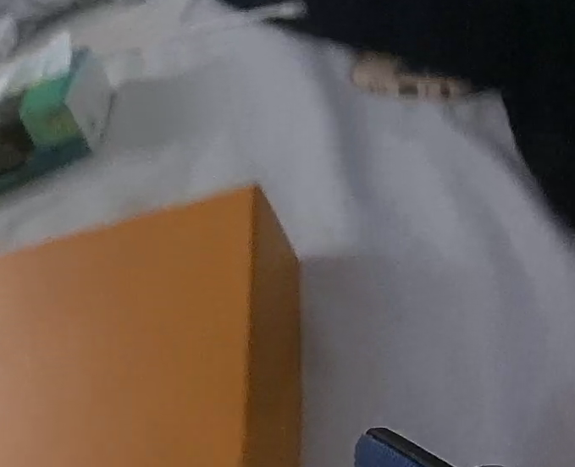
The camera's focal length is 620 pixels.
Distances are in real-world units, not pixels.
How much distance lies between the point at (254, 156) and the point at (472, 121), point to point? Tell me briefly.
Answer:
That's roughly 11 cm.
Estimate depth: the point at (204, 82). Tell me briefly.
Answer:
The point at (204, 82) sits about 41 cm away.
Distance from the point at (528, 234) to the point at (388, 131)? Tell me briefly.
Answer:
Approximately 10 cm.
